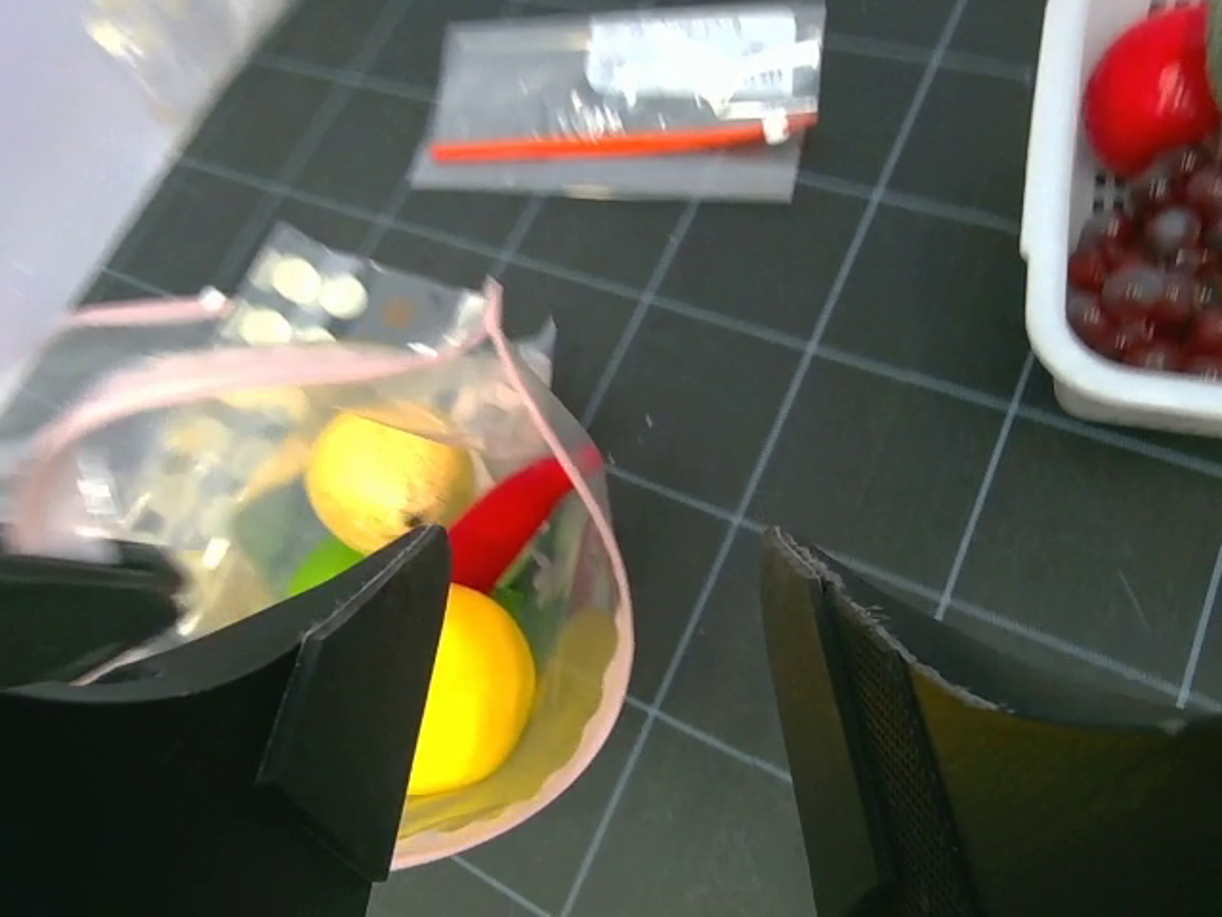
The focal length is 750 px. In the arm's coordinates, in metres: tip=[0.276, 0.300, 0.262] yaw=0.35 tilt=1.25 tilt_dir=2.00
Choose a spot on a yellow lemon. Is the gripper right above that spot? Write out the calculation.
Yellow lemon: pixel (482, 688)
Spot straight below the gripper: (728, 669)
Error right in the picture ≈ -0.059 m
Error up in the picture ≈ -0.020 m
Picture right, in the arm's axes = (cos(yaw), sin(yaw)) = (cos(0.35), sin(0.35)) = (0.939, 0.343)
Picture up, in the arm's axes = (-sin(yaw), cos(yaw)) = (-0.343, 0.939)
Move = error right · picture right + error up · picture up = -0.059 · (0.939, 0.343) + (-0.020) · (-0.343, 0.939) = (-0.049, -0.039) m
New position = tip + move = (0.276, 0.300) + (-0.049, -0.039) = (0.227, 0.261) m
Length of the move = √((-0.049)² + (-0.039)²) = 0.063 m
Lined up (within 0.02 m)? 0.063 ≥ 0.02, so no
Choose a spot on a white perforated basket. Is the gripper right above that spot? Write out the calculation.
White perforated basket: pixel (1066, 186)
Spot straight below the gripper: (728, 669)
Error right in the picture ≈ 0.160 m
Error up in the picture ≈ 0.181 m
Picture right, in the arm's axes = (cos(yaw), sin(yaw)) = (cos(0.35), sin(0.35)) = (0.939, 0.343)
Picture up, in the arm's axes = (-sin(yaw), cos(yaw)) = (-0.343, 0.939)
Move = error right · picture right + error up · picture up = 0.160 · (0.939, 0.343) + 0.181 · (-0.343, 0.939) = (0.088, 0.225) m
New position = tip + move = (0.276, 0.300) + (0.088, 0.225) = (0.364, 0.525) m
Length of the move = √(0.088² + 0.225²) = 0.242 m
Lined up (within 0.02 m)? 0.242 ≥ 0.02, so no
